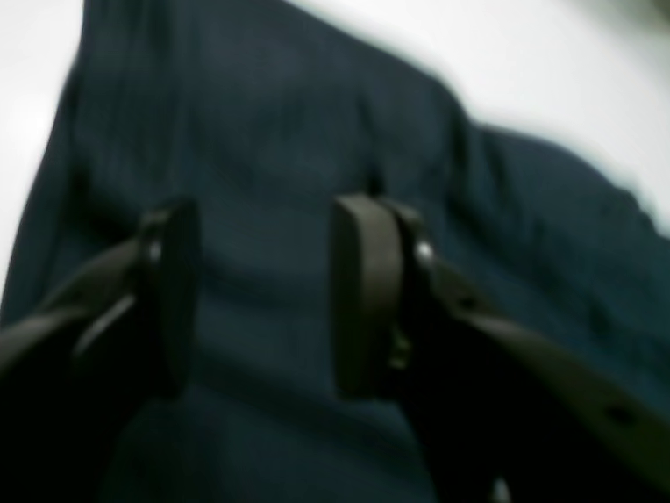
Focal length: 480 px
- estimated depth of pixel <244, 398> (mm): 202
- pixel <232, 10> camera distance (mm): 237
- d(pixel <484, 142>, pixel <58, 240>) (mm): 266
